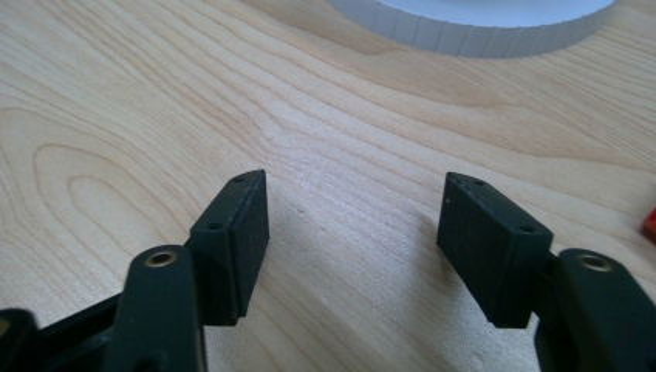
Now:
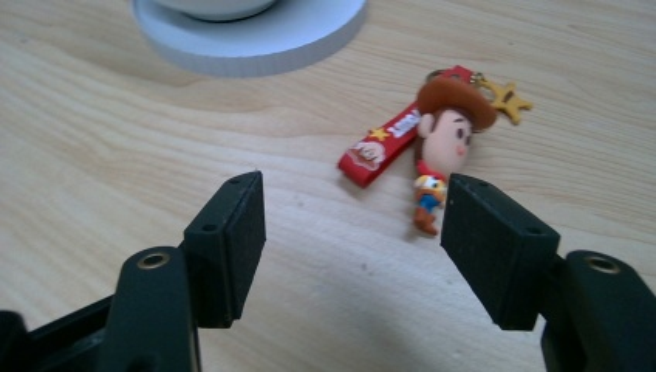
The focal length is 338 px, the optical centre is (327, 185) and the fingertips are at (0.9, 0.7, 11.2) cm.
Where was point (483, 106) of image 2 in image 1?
out of view
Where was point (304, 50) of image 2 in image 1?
[557, 29]
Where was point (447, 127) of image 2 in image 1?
out of view
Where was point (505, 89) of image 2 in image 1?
out of view
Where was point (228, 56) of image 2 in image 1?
[452, 22]
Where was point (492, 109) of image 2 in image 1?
out of view
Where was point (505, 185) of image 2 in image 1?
out of view
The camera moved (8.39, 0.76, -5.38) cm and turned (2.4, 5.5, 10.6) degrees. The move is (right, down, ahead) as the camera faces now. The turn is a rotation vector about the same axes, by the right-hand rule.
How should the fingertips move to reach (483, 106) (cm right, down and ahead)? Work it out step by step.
Same point in image 1: out of view, so can't triangulate
Estimated depth ~ 15.4 cm
Right of the camera = (x - centre x) * depth / focal length = (483 - 327) * 15.4 / 338 = 7.1 cm
Down from the camera = (y - centre y) * depth / focal length = (106 - 185) * 15.4 / 338 = -3.6 cm
Offset = (right, down, depth) - fingertips = (7.1, -3.6, 15.4) - (0.9, 0.7, 11.2) = (6.2, -4.3, 4.2) cm
Between the fingers? no
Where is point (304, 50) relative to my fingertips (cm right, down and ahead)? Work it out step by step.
Same point in image 1: (557, 29)
Lens distortion: small
With the camera's turn undone = (557, 29) rotated by (-2.4, -5.5, -10.6) degrees = (480, 20)
Shift in x = 480 - 304 = 176 px
Pixels from centre = 480 - 327 = 153 px
Depth = (focal length * move right - pixels from centre * move ahead) / shift = (338 * 8.39 - 153 * (-5.38)) / 176 = (2835.82 - (-823.14)) / 176 = 3658.96 / 176 = 20.8 cm
Right of the camera = (x - centre x) * depth / focal length = (304 - 327) * 20.8 / 338 = -1.4 cm
Down from the camera = (y - centre y) * depth / focal length = (50 - 185) * 20.8 / 338 = -8.3 cm
Offset = (right, down, depth) - fingertips = (-1.4, -8.3, 20.8) - (0.9, 0.7, 11.2) = (-2.3, -9.0, 9.6) cm
Between the fingers? no
